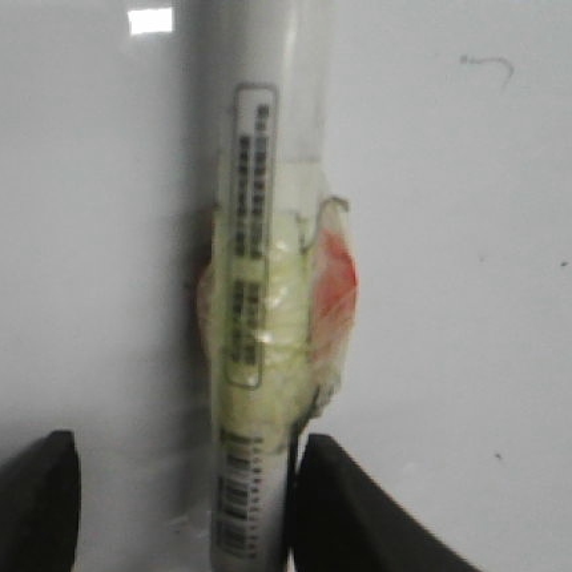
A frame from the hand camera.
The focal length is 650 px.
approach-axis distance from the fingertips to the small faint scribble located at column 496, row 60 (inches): 1.0
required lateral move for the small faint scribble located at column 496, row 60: right
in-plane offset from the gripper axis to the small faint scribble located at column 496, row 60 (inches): 2.1 right / 2.7 up
